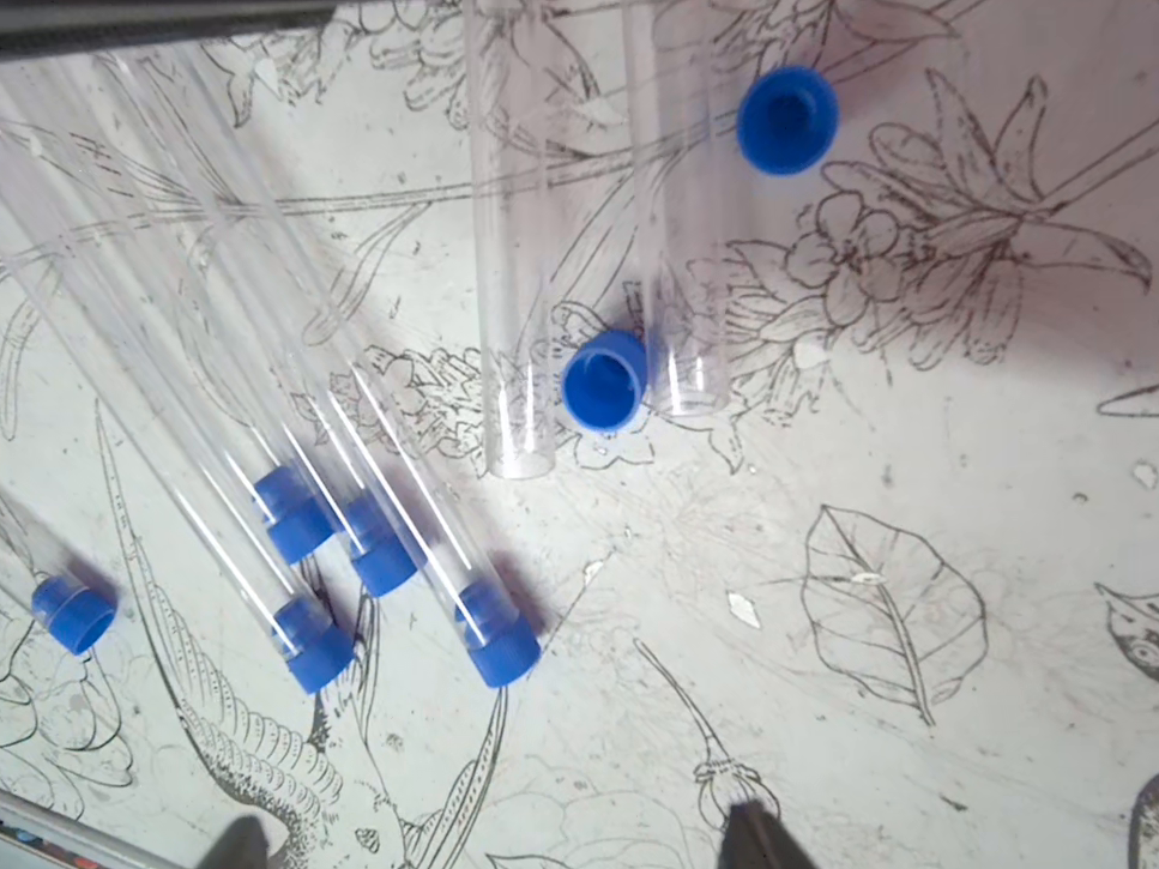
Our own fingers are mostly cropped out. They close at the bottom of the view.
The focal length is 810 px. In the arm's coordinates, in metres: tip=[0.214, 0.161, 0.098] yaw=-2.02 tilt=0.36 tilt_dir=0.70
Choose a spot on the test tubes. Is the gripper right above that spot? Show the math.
Test tubes: pixel (138, 398)
Where the gripper would land: (642, 520)
Offset right in the image ≈ -0.134 m
Offset up in the image ≈ 0.012 m
Image right, in the arm's axes = (cos(yaw), sin(yaw)) = (cos(-2.02), sin(-2.02)) = (-0.434, -0.901)
Image up, in the arm's axes = (-sin(yaw), cos(yaw)) = (0.901, -0.434)
Move = offset right · image right + offset up · image up = -0.134 · (-0.434, -0.901) + 0.012 · (0.901, -0.434) = (0.069, 0.116) m
New position = tip + move = (0.214, 0.161) + (0.069, 0.116) = (0.283, 0.277) m
Length of the move = √(0.069² + 0.116²) = 0.135 m
Lined up (within 0.02 m)? 0.135 ≥ 0.02, so no
